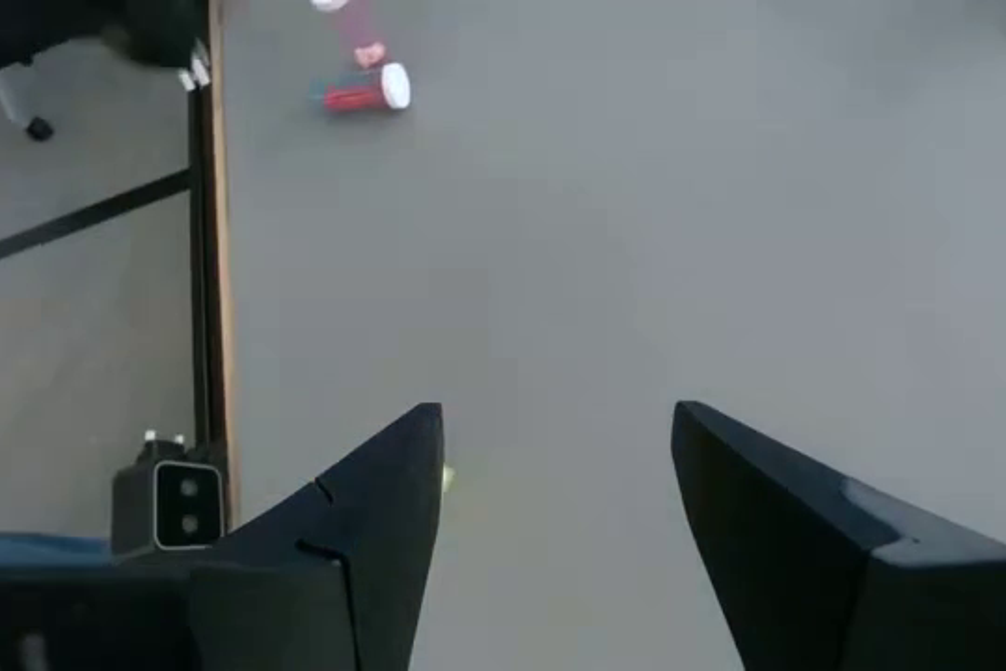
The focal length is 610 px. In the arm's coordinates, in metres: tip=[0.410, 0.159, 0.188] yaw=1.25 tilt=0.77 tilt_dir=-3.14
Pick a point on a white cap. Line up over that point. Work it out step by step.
White cap: at (395, 81)
Going straight down, the gripper lands at: (654, 517)
Error right in the image ~ -0.136 m
Error up in the image ~ 0.264 m
Image right, in the arm's axes = (cos(yaw), sin(yaw)) = (cos(1.25), sin(1.25)) = (0.315, 0.949)
Image up, in the arm's axes = (-sin(yaw), cos(yaw)) = (-0.949, 0.315)
Move = error right * image right + error up * image up = -0.136 * (0.315, 0.949) + 0.264 * (-0.949, 0.315) = (-0.293, -0.046) m
Target = tip + move = (0.410, 0.159) + (-0.293, -0.046) = (0.117, 0.113) m
Length of the move = sqrt((-0.293)**2 + (-0.046)**2) = 0.297 m
Lined up before moving (within 0.02 m)? 0.297 >= 0.02, so no
